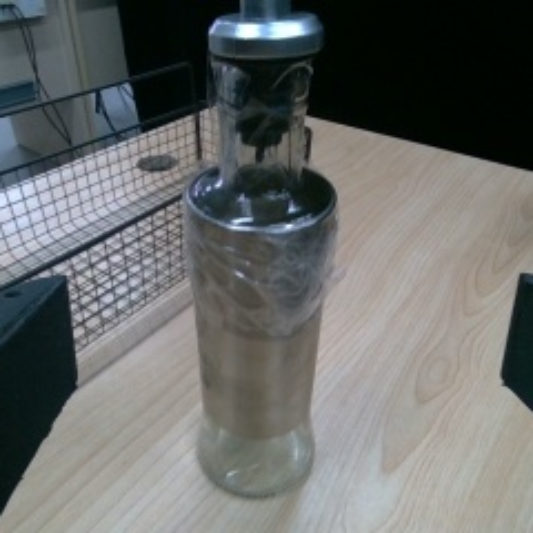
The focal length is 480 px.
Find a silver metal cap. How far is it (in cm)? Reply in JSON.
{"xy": [289, 36], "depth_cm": 13.3}
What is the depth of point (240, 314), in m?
0.178
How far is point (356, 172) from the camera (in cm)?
55.5
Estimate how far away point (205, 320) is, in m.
0.193
